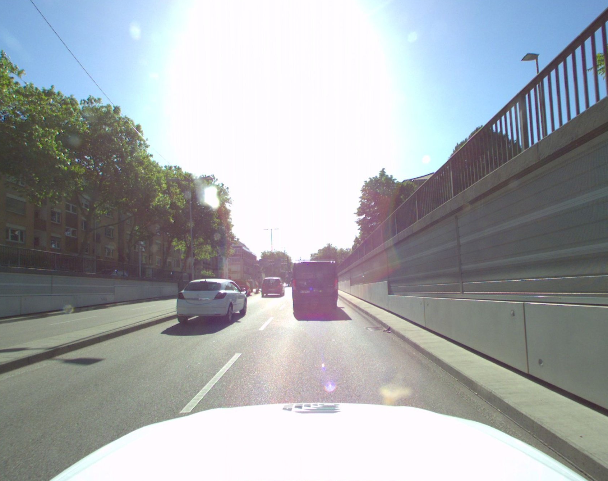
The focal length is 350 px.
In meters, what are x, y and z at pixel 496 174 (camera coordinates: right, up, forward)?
(2.69, 0.89, 4.94)

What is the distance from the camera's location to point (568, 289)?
3.70 meters

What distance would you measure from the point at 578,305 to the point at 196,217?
49756 millimetres

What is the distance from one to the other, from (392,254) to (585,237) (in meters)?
8.26

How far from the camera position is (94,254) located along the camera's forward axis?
45.6 meters

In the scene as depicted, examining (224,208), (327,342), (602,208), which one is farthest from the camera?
(224,208)

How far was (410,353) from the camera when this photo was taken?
6443mm

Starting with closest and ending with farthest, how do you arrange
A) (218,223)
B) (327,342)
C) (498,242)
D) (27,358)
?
(498,242) < (27,358) < (327,342) < (218,223)

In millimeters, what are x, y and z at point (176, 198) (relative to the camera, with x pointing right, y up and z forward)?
(-14392, 4487, 39982)

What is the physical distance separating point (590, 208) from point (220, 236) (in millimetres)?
57268

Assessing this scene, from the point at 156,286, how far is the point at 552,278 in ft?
105

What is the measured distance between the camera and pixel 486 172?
592cm

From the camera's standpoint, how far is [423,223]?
806 cm

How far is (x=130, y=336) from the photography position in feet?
28.4

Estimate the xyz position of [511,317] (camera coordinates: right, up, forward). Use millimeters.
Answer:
(2818, -1047, 4643)

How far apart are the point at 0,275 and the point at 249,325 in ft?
43.4

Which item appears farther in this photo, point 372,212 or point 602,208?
point 372,212

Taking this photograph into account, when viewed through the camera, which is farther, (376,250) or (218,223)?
(218,223)

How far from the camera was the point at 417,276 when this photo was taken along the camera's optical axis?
911 cm

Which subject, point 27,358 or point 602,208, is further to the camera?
point 27,358

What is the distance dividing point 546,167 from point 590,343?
196 centimetres

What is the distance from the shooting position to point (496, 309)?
502cm

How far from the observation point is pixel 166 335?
28.9ft
